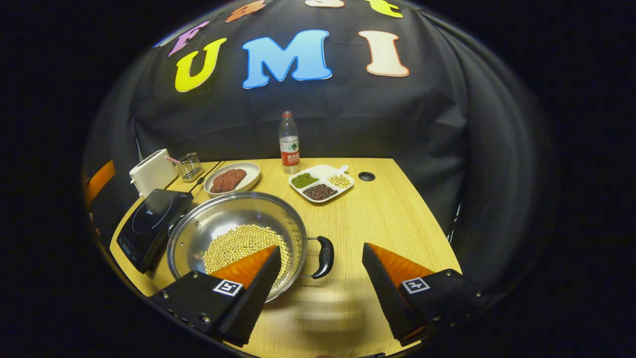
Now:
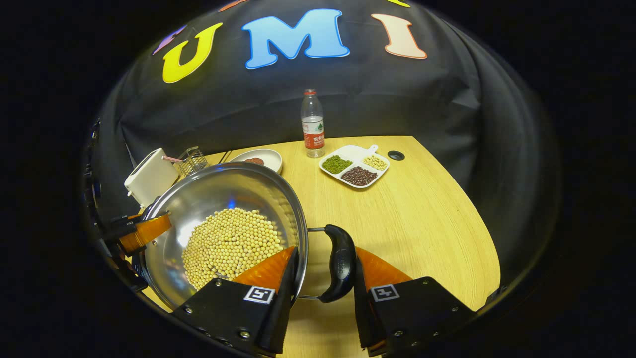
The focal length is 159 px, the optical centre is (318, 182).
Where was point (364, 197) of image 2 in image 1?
[319, 211]
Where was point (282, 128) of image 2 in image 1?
[268, 145]
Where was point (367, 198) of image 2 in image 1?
[321, 212]
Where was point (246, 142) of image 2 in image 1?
[237, 155]
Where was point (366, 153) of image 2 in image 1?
[336, 172]
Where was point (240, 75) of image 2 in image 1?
[238, 93]
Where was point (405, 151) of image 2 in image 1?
[377, 173]
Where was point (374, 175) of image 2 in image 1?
[335, 192]
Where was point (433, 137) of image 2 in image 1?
[415, 159]
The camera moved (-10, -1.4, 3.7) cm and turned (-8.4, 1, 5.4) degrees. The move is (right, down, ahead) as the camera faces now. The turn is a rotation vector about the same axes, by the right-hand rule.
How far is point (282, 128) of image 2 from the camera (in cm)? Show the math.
In image 1: (268, 145)
Lens distortion: too large to triangulate
Depth by eye: about 54.2 cm
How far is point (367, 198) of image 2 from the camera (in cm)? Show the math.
In image 1: (321, 212)
Lens distortion: small
Without the rotation = (321, 212) rotated by (8.4, -1, -5.4) degrees = (320, 188)
Disparity in x = 320 - 367 = -47 px
Pixels from centre = 320 - 318 = 2 px
Depth = (focal length * move right - pixels from centre * move ahead) / disparity = (159 * (-10) - 2 * 3.7) / (-47) = (-1590 - 7.4) / (-47) = -1597.4 / (-47) = 34.0 cm
